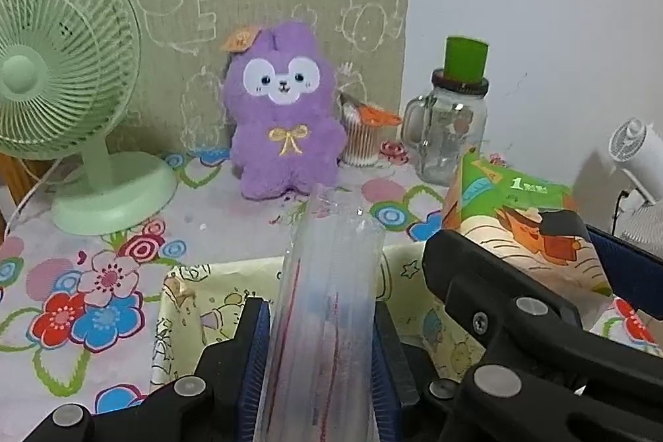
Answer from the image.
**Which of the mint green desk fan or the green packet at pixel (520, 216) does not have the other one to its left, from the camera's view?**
The mint green desk fan.

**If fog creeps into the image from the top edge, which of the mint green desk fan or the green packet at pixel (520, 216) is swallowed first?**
The mint green desk fan.

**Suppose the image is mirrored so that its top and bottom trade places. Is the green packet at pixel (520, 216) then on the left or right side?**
Right.

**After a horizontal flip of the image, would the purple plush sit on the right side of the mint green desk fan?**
No.

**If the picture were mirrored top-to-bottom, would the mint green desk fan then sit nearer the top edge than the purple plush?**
No.

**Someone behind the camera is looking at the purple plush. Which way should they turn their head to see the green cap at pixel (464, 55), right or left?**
Right.

